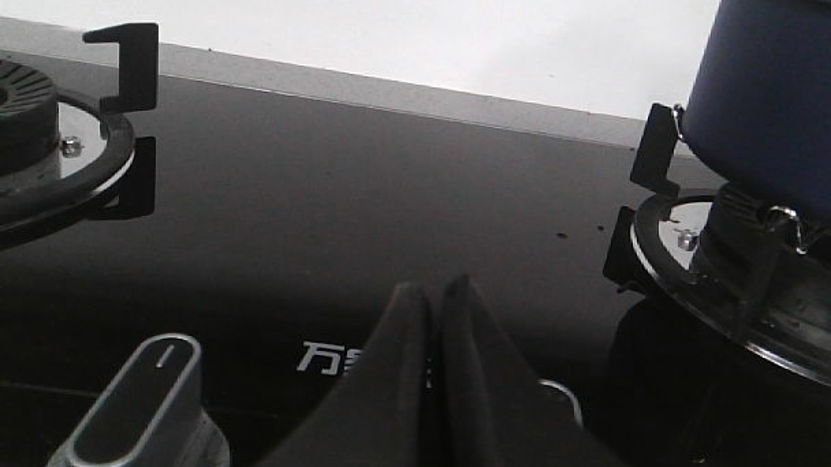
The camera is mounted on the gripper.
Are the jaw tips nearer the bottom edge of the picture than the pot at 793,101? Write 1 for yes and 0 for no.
1
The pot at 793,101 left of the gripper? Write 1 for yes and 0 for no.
0
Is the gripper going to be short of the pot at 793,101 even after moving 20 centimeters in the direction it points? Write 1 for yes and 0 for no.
0
